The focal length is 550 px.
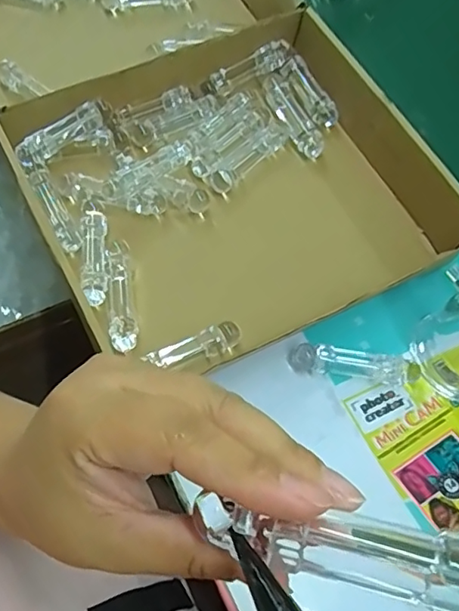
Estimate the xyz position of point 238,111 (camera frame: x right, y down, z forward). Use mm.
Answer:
(6, -179, 523)

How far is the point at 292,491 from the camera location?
0.146 metres

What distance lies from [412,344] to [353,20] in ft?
1.427

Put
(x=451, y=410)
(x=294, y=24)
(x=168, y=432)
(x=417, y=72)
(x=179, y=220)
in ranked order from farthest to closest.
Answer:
(x=417, y=72) → (x=294, y=24) → (x=179, y=220) → (x=451, y=410) → (x=168, y=432)

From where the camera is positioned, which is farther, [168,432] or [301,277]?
[301,277]

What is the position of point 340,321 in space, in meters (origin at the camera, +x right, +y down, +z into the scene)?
(0.090, 0.014, 0.464)

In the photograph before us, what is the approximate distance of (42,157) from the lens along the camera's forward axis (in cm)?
47.3

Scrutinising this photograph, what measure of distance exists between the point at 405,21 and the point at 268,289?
0.412 m

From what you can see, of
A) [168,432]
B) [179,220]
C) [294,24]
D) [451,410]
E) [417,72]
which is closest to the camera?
[168,432]

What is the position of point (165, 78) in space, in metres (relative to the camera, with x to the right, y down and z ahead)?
(-0.061, -0.211, 0.521)

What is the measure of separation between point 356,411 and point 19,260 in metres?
0.431

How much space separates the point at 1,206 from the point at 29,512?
513 millimetres

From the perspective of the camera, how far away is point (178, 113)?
1.721 ft

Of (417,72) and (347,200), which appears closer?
(347,200)

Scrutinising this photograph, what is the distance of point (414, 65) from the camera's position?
2.183 ft

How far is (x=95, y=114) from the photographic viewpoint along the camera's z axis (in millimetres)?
482

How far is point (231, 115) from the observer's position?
1.708ft

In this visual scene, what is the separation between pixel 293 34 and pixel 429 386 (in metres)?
0.353

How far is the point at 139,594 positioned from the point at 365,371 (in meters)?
0.242

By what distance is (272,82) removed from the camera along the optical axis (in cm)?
54.5

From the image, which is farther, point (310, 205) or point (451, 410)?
point (310, 205)

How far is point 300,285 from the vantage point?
0.496 m

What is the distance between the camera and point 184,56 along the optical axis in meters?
0.511
